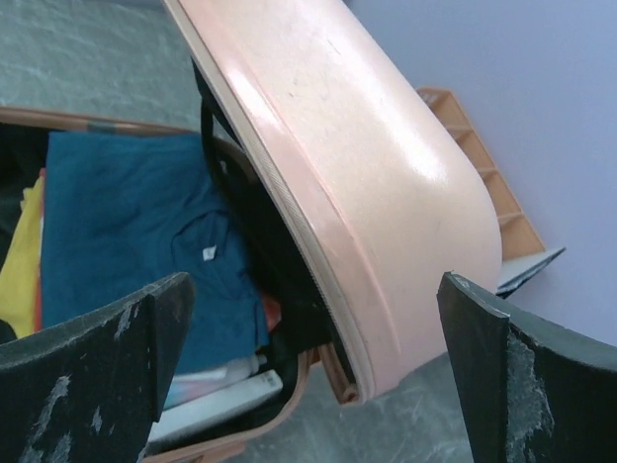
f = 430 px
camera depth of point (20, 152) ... 539 mm
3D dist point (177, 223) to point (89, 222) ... 96 mm
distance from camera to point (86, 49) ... 744 mm
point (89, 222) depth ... 492 mm
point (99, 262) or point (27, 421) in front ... point (27, 421)
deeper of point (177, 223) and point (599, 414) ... point (177, 223)
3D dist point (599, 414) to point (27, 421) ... 88 mm
